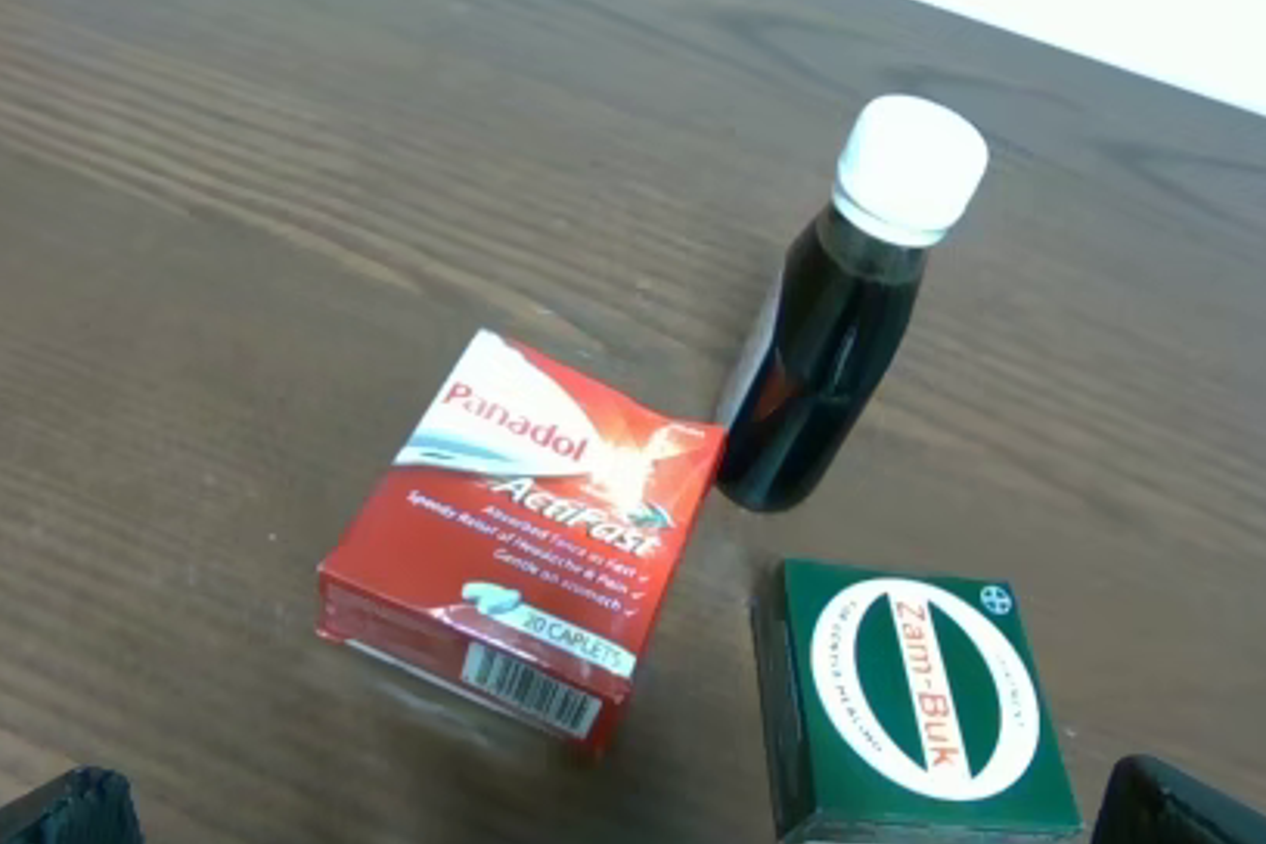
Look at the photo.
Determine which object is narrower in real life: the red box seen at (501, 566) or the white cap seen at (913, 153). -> The white cap
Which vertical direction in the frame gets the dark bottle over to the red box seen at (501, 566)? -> Down
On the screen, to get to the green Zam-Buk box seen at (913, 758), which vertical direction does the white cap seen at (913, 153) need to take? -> Down
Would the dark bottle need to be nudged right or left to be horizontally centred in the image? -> Left
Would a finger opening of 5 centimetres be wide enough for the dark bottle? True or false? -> True
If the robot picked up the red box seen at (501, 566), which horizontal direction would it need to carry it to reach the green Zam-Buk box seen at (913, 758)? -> Right
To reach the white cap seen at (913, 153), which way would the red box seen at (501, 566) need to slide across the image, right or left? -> Right
